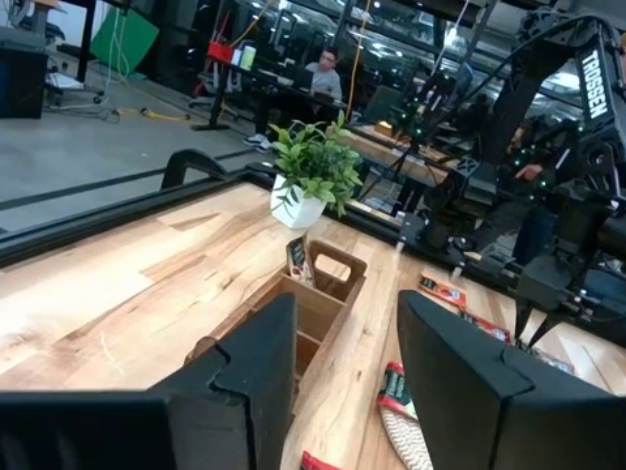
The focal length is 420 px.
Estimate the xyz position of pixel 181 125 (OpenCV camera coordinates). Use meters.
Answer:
(-1.291, -1.071, 4.166)

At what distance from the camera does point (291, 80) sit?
3682mm

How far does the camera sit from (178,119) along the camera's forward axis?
14.170 feet

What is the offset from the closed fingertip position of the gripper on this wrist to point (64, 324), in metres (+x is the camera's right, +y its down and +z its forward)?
(-0.199, 0.048, 0.209)

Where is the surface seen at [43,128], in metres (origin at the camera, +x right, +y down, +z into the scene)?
(-1.950, -0.769, 3.039)

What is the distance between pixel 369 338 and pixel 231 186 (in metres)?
0.41

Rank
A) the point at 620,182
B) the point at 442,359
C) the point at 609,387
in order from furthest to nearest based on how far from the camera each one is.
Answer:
the point at 609,387 → the point at 620,182 → the point at 442,359

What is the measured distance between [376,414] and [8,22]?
3.96 m

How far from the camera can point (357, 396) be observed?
14.26 inches

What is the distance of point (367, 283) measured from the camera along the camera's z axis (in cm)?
57.7

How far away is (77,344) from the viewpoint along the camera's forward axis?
12.05 inches

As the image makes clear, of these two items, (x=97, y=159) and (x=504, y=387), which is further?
(x=97, y=159)

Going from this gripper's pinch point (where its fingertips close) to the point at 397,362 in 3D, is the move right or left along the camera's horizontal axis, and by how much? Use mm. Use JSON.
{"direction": "right", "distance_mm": 72}

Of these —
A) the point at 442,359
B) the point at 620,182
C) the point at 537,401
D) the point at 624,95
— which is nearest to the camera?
the point at 537,401

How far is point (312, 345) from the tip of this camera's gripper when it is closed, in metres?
0.23

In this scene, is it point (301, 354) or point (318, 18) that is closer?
point (301, 354)

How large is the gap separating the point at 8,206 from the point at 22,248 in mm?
1993

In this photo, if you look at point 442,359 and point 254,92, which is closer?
point 442,359

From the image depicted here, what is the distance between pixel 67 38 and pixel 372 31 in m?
2.60

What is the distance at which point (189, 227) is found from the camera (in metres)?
0.54

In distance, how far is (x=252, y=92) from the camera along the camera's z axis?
398.8cm

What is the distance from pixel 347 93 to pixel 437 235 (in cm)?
317.5

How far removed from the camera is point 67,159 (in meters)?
2.69

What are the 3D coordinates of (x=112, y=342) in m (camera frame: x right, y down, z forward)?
(-0.153, 0.082, 0.320)

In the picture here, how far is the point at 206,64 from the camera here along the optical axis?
3987 millimetres

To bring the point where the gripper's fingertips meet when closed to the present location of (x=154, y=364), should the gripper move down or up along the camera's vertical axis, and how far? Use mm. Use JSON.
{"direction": "down", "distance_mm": 77}

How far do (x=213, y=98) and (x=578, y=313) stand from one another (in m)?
4.02
